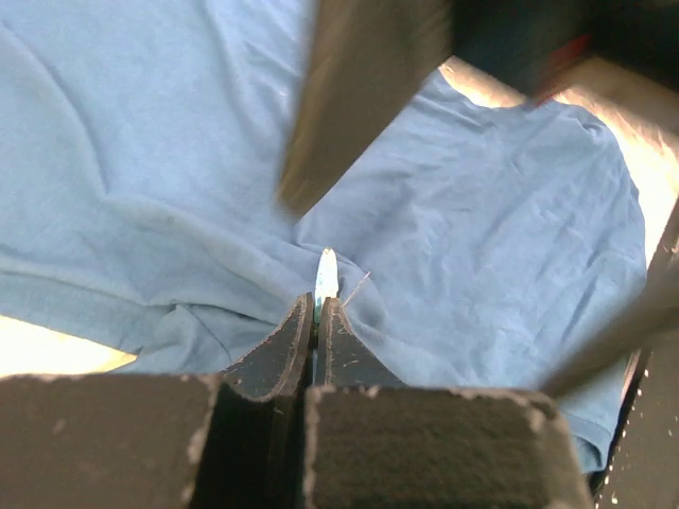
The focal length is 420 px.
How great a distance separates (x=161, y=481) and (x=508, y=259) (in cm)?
35.8

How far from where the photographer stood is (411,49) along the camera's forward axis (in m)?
0.125

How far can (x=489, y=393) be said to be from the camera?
0.033 m

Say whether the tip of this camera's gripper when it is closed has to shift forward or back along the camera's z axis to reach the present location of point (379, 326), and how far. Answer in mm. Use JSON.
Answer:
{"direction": "forward", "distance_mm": 145}

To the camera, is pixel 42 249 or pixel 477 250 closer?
pixel 42 249

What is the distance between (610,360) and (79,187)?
30.8 cm

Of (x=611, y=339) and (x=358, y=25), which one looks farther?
(x=358, y=25)

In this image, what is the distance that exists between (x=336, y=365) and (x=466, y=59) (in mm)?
111

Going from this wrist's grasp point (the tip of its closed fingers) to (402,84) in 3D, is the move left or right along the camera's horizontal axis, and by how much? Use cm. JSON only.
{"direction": "right", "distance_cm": 2.7}

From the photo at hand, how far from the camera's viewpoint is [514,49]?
0.393 ft

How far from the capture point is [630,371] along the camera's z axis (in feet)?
1.139

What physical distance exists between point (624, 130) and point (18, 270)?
0.585 meters

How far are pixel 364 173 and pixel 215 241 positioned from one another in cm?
14.9

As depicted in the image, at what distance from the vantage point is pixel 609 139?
0.428 meters

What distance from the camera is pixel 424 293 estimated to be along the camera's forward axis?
317mm

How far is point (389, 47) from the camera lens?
4.65 inches

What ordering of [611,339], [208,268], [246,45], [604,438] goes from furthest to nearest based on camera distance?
[246,45]
[604,438]
[208,268]
[611,339]

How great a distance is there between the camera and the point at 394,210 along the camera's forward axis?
33.8 centimetres

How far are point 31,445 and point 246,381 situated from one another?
4.8cm

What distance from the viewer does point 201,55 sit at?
34.5 centimetres

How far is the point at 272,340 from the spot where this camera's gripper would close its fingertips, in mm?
49

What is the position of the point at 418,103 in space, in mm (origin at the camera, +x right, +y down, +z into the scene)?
(76, -146, 392)

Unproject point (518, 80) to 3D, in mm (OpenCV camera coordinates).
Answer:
(56, -55, 127)

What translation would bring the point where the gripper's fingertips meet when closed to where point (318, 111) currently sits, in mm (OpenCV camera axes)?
(1, -58, -35)

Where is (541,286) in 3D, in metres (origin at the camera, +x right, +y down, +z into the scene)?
(0.171, 0.025, 0.347)

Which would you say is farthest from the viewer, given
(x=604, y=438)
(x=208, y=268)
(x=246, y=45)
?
(x=246, y=45)
